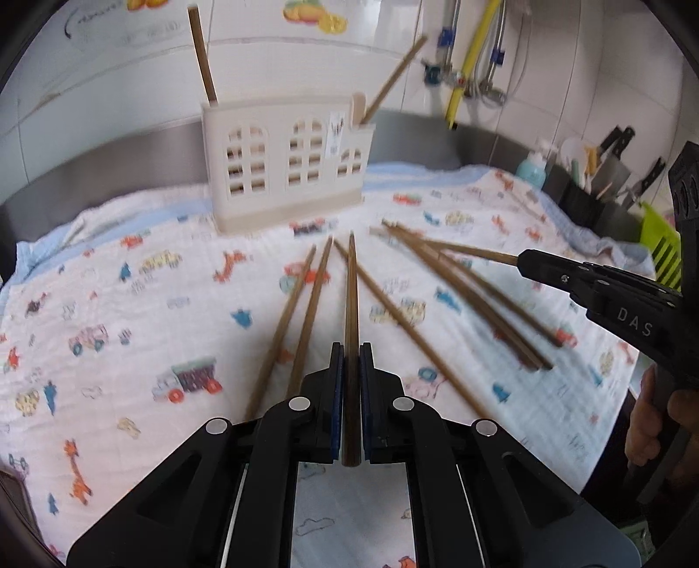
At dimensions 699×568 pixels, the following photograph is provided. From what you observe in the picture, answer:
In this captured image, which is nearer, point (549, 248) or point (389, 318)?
point (389, 318)

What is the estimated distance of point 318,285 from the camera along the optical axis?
22.9 cm

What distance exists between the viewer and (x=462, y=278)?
0.873ft

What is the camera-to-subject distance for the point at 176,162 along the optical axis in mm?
278

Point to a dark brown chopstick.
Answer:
(351, 302)

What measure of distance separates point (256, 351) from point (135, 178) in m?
0.30

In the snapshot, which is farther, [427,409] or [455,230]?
[455,230]

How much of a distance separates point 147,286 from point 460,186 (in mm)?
514

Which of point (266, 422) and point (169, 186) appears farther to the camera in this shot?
point (169, 186)

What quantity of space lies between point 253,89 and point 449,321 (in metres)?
0.38

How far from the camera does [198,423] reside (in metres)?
0.13

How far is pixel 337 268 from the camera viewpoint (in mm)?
251

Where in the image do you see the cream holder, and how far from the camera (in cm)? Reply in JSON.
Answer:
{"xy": [286, 171], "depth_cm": 25.2}

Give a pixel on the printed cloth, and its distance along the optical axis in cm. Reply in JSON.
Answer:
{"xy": [131, 306], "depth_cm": 18.0}

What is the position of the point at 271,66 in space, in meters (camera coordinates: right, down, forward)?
(-0.113, -0.300, 0.272)

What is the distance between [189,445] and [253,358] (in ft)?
0.40

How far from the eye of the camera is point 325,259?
0.25 m

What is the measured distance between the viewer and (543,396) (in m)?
0.17

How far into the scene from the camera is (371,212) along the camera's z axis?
1.103 ft

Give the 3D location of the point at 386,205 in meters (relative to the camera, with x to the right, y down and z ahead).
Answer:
(0.047, -0.106, 0.358)
